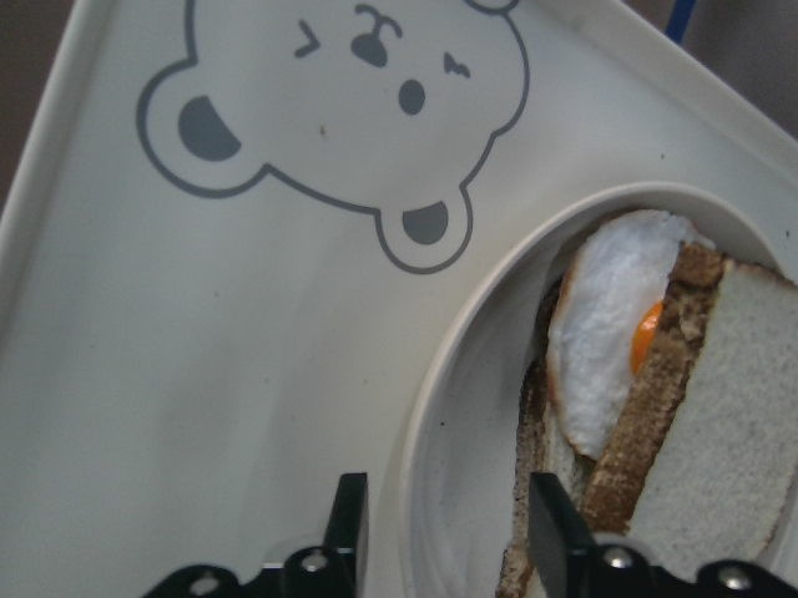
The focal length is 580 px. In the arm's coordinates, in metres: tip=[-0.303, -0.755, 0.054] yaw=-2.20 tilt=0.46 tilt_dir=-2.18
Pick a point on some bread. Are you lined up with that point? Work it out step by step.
Bread: pixel (686, 466)
Spot straight below the gripper: (372, 449)
Error right in the picture ≈ 0.098 m
Error up in the picture ≈ -0.005 m
Picture right, in the arm's axes = (cos(yaw), sin(yaw)) = (cos(-2.20), sin(-2.20)) = (-0.589, -0.808)
Picture up, in the arm's axes = (-sin(yaw), cos(yaw)) = (0.808, -0.589)
Move = error right · picture right + error up · picture up = 0.098 · (-0.589, -0.808) + (-0.005) · (0.808, -0.589) = (-0.062, -0.076) m
New position = tip + move = (-0.303, -0.755) + (-0.062, -0.076) = (-0.365, -0.831) m
Distance to move = √((-0.062)² + (-0.076)²) = 0.098 m
Lined up (within 0.02 m)? 0.098 ≥ 0.02, so no
